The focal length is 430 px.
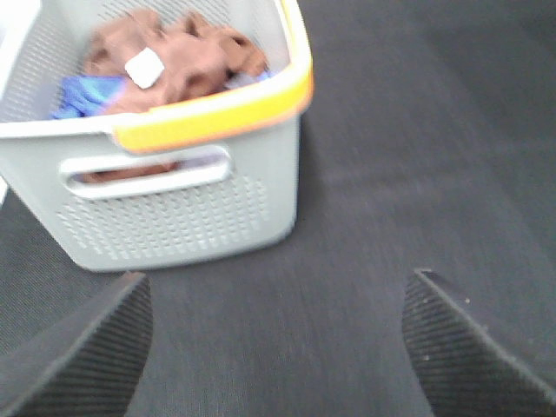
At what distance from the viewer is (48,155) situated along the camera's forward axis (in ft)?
0.975

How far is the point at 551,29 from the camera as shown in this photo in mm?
682

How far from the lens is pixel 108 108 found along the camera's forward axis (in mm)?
423

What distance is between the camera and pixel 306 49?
33.7 centimetres

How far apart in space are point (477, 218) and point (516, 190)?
6.4 centimetres

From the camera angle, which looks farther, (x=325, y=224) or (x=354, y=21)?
(x=354, y=21)

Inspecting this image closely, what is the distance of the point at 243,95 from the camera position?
0.952 ft

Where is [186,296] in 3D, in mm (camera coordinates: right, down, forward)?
(-86, 102, 408)

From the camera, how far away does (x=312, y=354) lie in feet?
1.208

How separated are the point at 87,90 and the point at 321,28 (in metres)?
0.404

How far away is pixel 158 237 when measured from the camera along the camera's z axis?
38.6cm

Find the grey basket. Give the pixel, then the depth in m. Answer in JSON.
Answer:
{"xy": [187, 221], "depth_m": 0.376}

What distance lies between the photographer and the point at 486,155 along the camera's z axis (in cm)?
51.0

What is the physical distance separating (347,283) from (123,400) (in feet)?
1.077

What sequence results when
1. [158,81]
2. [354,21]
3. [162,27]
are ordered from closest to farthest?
1. [158,81]
2. [162,27]
3. [354,21]

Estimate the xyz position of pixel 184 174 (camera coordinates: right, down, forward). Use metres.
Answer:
(-0.072, -0.012, 0.336)

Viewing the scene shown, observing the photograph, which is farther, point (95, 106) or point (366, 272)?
point (95, 106)

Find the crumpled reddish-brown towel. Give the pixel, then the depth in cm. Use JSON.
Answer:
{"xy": [178, 66], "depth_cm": 49.5}

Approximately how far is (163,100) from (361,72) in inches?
12.99
